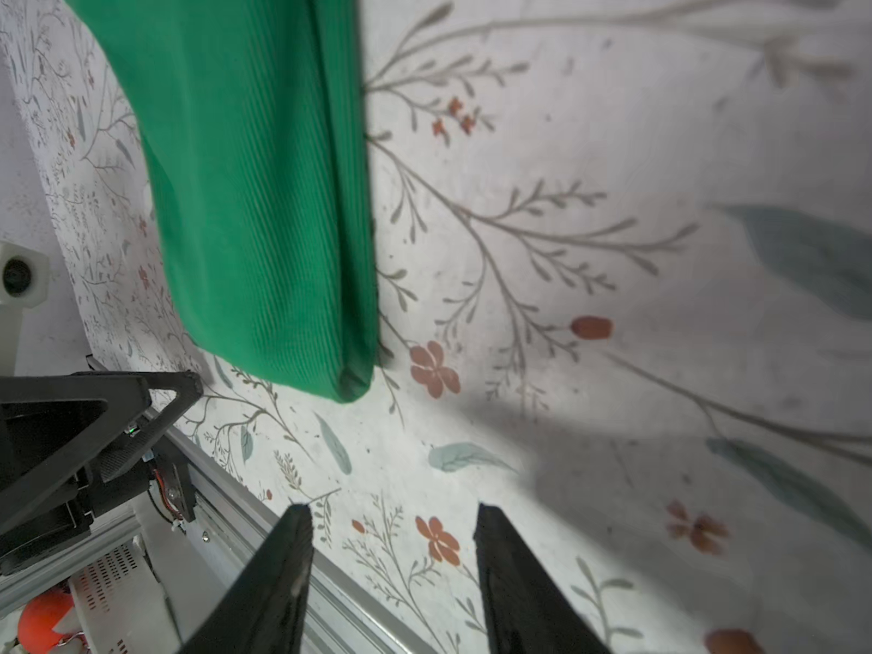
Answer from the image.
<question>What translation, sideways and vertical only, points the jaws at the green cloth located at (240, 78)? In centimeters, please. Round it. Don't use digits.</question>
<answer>Left four centimetres, up ten centimetres.</answer>
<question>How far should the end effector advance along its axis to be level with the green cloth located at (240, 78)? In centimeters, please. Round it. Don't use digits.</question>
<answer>Six centimetres.</answer>
